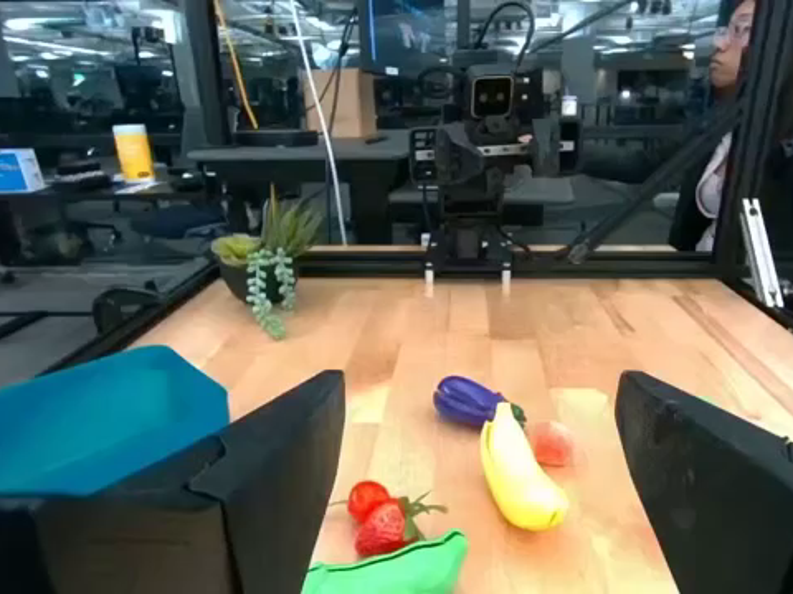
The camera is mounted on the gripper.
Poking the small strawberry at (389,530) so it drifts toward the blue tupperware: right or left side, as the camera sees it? right
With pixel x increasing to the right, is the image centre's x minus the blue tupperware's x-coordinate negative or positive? positive
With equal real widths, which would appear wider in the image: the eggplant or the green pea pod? the green pea pod
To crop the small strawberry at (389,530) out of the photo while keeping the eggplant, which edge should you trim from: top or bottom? bottom
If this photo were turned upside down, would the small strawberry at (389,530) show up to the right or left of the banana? right
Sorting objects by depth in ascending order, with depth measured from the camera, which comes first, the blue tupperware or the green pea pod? the green pea pod
